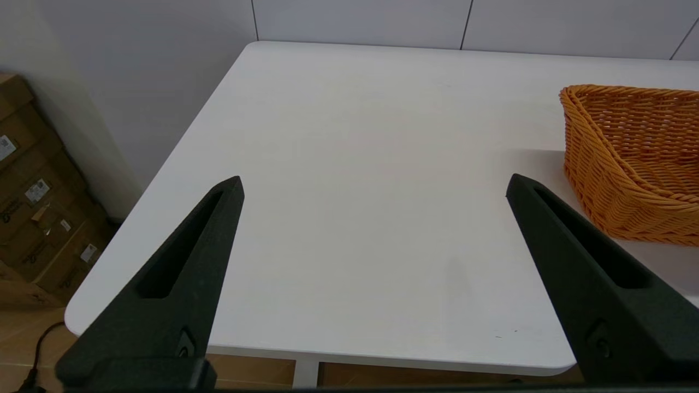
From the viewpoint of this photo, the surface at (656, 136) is 452 mm away.
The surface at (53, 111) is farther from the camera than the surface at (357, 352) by 594 mm.
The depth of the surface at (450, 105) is 536 mm.
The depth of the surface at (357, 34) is 667 mm.
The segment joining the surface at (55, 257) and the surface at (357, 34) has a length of 1068 mm.
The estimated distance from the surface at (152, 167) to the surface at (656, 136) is 1093 mm.
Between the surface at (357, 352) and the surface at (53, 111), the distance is 1015 mm.
